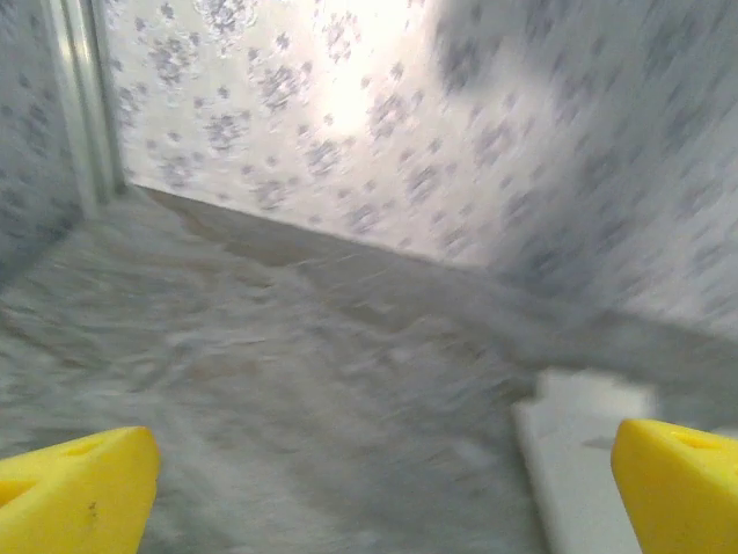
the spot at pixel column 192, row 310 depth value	43.7 cm
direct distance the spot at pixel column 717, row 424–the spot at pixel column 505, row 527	27.8 cm
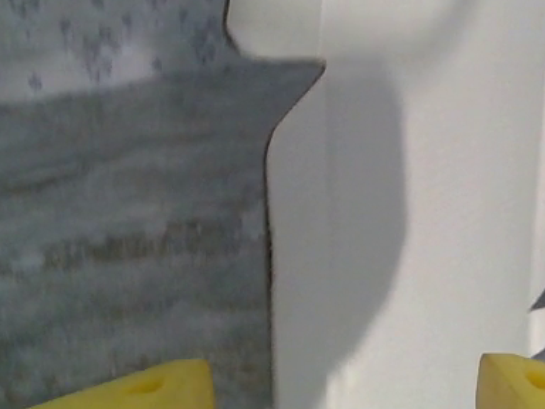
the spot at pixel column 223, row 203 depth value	39.6 cm
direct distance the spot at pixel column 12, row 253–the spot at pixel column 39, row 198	5.7 cm
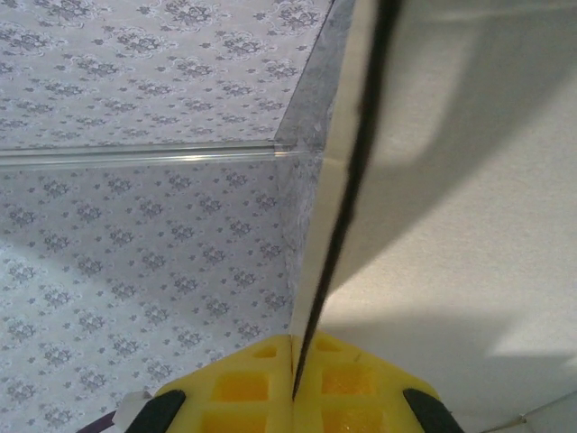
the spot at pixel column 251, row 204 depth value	83.3 cm
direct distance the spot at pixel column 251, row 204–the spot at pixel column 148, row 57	41.9 cm
